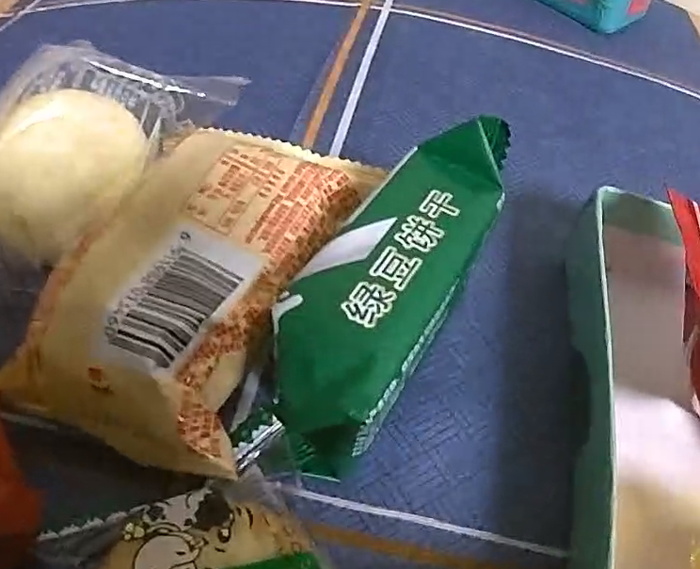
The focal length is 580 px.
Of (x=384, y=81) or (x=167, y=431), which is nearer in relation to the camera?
(x=167, y=431)

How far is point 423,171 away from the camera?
13.0cm

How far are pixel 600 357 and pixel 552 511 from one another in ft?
0.126

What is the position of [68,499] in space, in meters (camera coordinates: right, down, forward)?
(-0.067, 0.049, 0.119)

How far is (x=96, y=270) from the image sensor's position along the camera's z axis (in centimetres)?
11.6

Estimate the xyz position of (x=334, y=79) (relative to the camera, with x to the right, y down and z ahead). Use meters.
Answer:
(-0.004, -0.081, 0.218)

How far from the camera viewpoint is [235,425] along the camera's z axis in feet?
0.374

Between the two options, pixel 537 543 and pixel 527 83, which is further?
pixel 527 83

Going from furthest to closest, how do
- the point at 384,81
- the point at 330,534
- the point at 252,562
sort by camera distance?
the point at 384,81 > the point at 330,534 > the point at 252,562

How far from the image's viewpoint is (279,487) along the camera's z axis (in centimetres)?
12.4

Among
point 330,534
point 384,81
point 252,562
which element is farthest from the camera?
point 384,81

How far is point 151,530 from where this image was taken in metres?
0.099

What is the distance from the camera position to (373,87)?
21.5 cm

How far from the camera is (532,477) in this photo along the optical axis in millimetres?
131

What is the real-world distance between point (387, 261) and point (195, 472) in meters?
0.058

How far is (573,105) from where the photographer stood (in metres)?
0.222

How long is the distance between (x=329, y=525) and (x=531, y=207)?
0.392 ft

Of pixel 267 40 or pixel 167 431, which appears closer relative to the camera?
pixel 167 431

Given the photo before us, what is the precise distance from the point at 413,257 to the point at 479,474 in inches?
2.15

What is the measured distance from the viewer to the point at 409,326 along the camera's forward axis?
0.106m

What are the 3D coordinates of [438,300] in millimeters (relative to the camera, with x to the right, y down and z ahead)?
(17, 3, 111)

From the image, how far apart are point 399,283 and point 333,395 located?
0.026m
